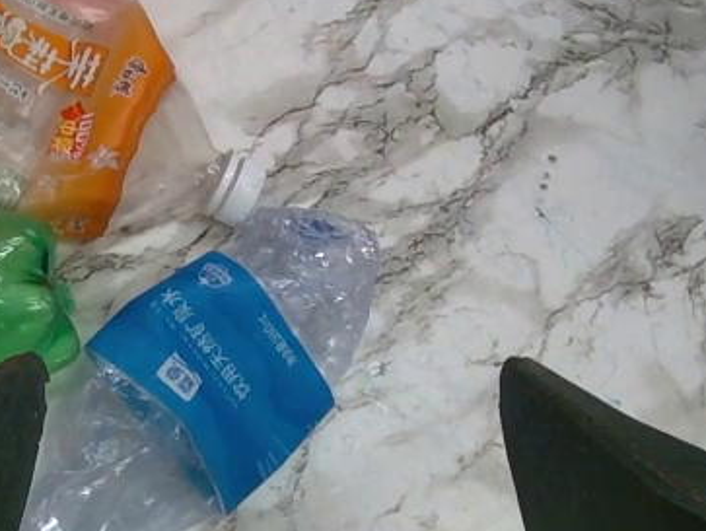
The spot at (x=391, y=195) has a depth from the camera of 38.2 centimetres.
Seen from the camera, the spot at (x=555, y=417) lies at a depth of 11.8 centimetres.
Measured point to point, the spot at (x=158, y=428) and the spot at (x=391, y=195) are 17.5 centimetres apart.
